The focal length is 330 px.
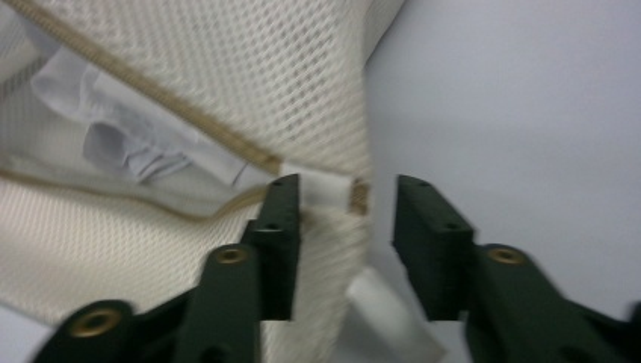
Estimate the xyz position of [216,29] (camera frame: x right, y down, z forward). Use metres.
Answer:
(-0.033, -0.049, 0.105)

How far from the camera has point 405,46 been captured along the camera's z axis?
204 millimetres

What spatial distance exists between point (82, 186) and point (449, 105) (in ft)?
0.682

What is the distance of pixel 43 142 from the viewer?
20.3 cm

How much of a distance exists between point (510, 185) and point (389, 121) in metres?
0.065

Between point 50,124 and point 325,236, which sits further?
point 50,124

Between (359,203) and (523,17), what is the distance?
18.8 centimetres

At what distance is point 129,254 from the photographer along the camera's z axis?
0.490 ft

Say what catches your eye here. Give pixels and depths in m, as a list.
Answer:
- white tag [321, 188]: 0.098 m

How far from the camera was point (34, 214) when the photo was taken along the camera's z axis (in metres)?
0.177

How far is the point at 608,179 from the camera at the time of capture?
13.7cm

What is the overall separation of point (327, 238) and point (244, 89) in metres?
0.054

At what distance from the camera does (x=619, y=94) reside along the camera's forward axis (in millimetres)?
158

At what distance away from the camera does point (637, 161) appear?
0.455ft

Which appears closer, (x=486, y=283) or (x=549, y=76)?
(x=486, y=283)

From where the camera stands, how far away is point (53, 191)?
18.3 centimetres

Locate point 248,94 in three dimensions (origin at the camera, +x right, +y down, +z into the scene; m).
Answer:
(-0.023, -0.028, 0.106)
